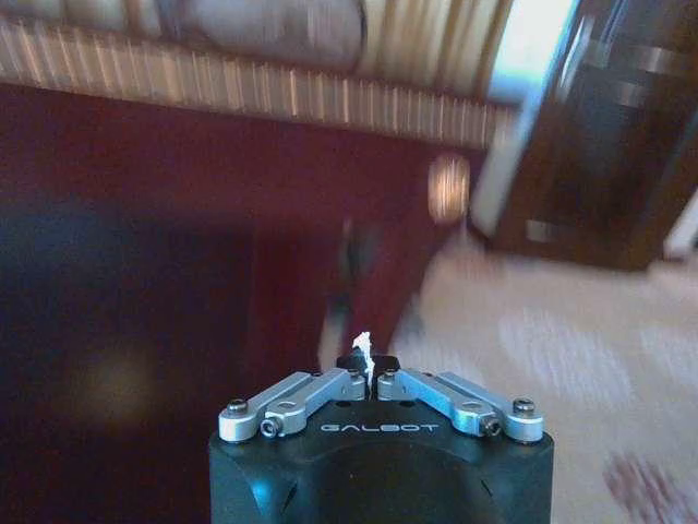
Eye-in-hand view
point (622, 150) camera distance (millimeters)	1780
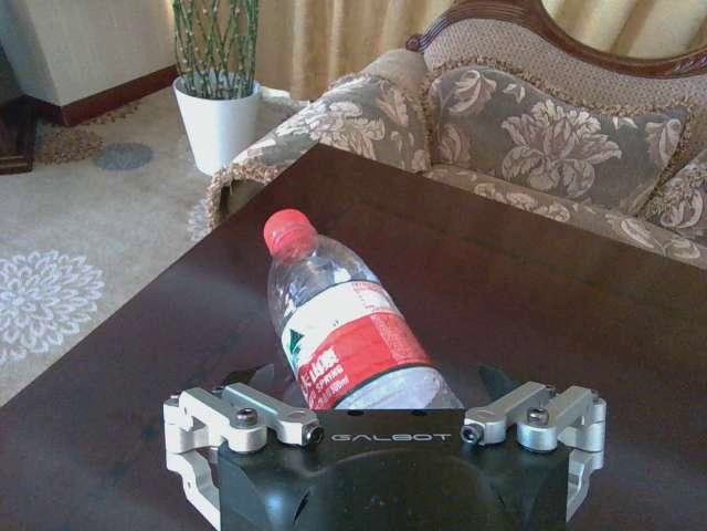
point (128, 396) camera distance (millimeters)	237
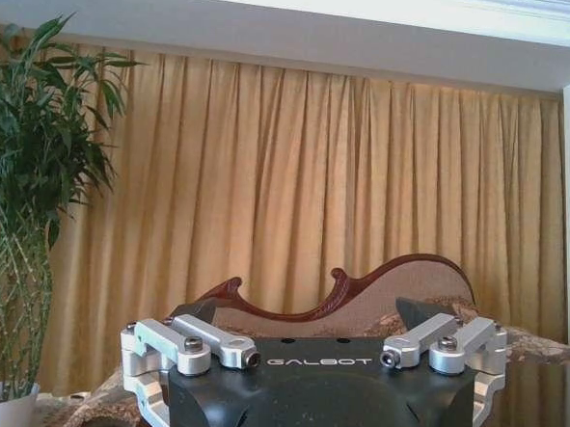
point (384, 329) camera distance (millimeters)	1797
